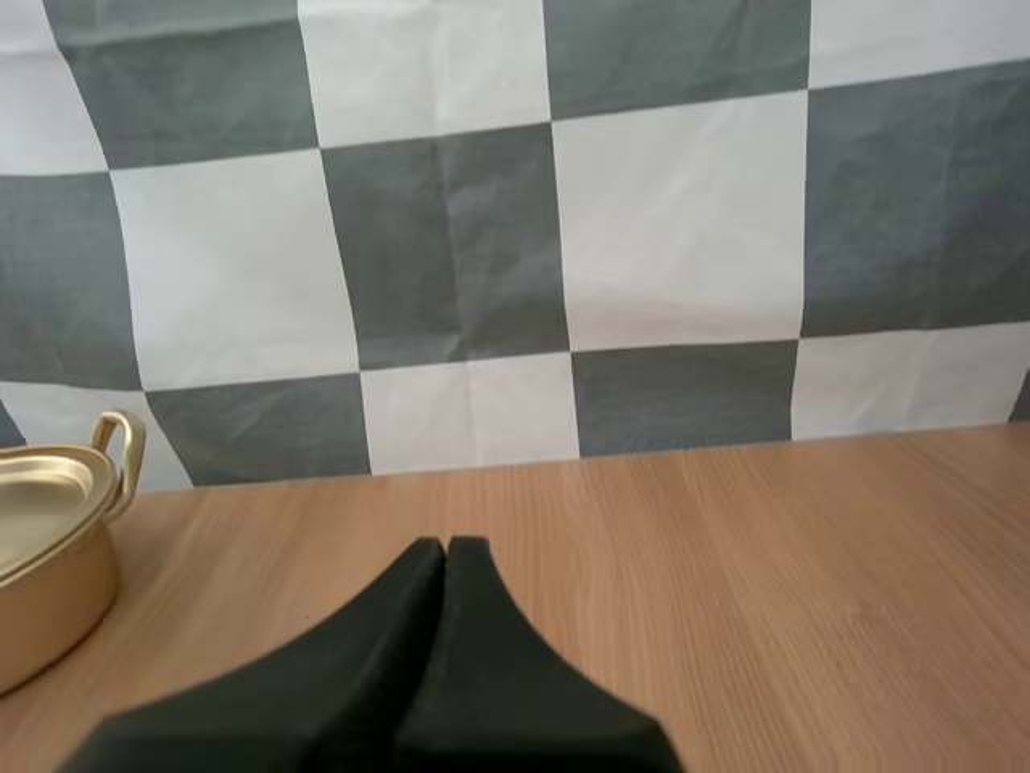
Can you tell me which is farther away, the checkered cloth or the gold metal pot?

The checkered cloth

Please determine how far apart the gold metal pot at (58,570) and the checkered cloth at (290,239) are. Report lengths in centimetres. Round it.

24 centimeters

